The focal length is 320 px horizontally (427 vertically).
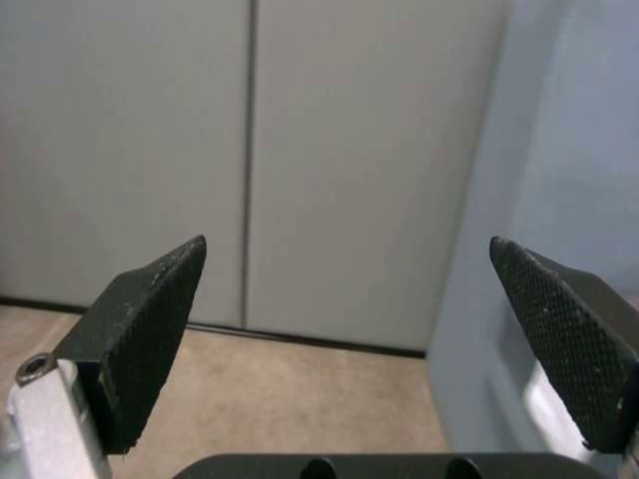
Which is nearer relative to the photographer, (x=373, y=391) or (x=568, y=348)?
(x=568, y=348)

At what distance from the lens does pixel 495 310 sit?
490mm

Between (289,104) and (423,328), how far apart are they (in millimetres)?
481

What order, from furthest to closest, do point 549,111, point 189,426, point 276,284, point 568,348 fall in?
1. point 276,284
2. point 189,426
3. point 549,111
4. point 568,348

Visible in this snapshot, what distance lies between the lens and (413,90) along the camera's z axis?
563mm

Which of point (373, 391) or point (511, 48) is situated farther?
point (373, 391)

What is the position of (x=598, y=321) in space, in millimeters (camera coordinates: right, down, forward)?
(65, 15, 77)

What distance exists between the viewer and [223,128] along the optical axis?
0.59 metres

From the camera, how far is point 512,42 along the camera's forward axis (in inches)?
19.87

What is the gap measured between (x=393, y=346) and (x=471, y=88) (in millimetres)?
454

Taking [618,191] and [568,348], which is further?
[618,191]

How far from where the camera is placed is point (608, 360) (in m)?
0.07

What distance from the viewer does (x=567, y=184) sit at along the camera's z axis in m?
0.44

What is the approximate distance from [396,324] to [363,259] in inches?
6.30

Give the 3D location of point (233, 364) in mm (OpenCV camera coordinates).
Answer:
(-179, 192, 669)

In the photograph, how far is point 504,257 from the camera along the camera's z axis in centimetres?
11.0

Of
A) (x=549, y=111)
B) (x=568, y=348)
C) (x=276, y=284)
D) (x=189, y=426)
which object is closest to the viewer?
(x=568, y=348)

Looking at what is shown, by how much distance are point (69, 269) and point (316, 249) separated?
1.777 feet

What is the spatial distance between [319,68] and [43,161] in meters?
0.54

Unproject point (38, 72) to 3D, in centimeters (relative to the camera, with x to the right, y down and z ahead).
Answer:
(-48.3, -21.4, 55.4)

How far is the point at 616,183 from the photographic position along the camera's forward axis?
43.3 centimetres

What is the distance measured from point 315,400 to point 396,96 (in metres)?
0.45

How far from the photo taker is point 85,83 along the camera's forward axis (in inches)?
22.01
